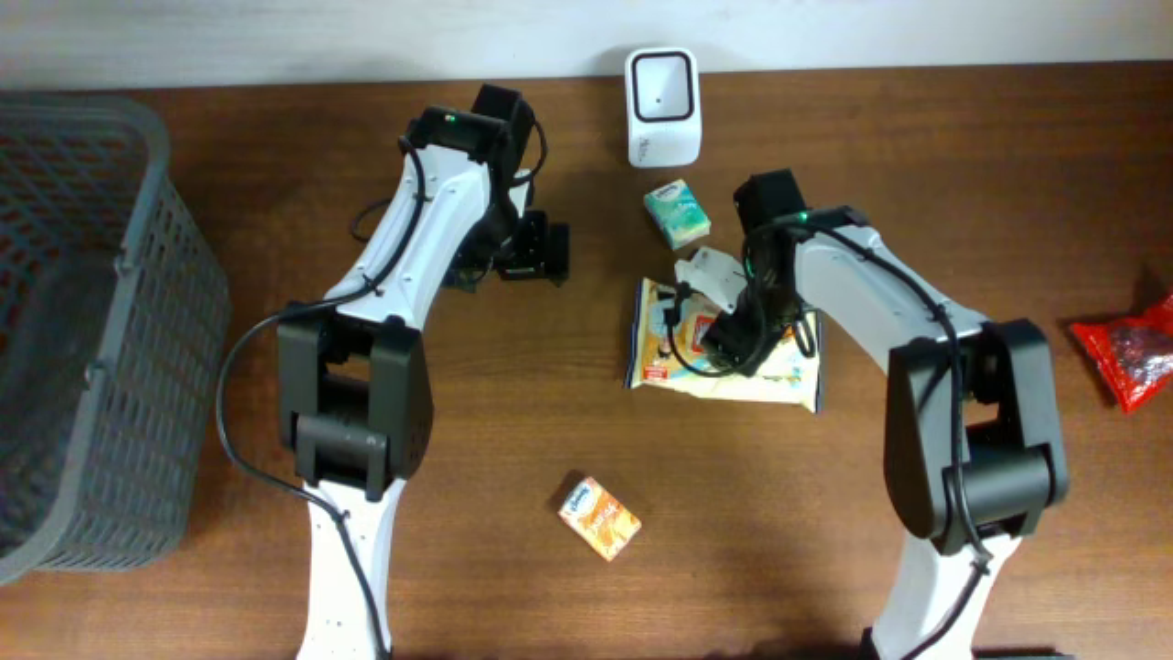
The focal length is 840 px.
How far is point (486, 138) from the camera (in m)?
0.67
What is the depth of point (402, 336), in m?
0.54
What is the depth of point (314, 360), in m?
0.55
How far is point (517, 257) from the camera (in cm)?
83.4
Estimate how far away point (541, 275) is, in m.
0.84
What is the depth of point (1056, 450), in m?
0.51
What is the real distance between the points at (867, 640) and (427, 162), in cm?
53.6
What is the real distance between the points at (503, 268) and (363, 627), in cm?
35.7
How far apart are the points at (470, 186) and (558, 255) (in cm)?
21.8
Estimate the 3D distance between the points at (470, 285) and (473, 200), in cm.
26.8
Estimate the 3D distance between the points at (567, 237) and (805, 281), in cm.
27.5
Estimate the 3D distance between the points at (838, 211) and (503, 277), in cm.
33.3
